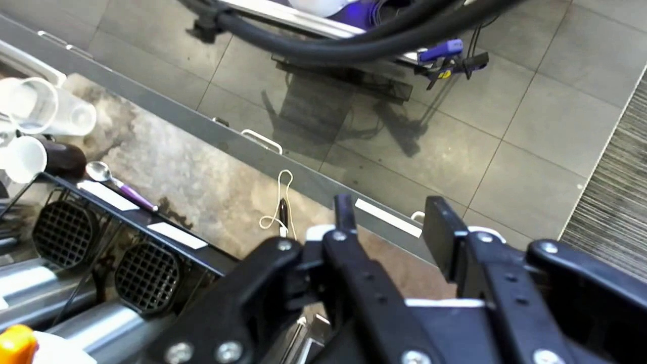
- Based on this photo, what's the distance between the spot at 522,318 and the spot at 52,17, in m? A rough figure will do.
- Approx. 2.11 m
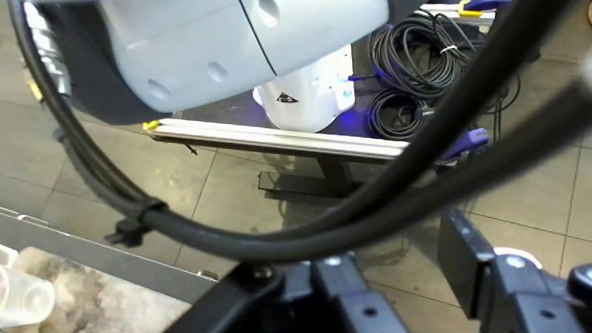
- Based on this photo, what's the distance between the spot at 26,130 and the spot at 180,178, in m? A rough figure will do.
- Approx. 0.74 m
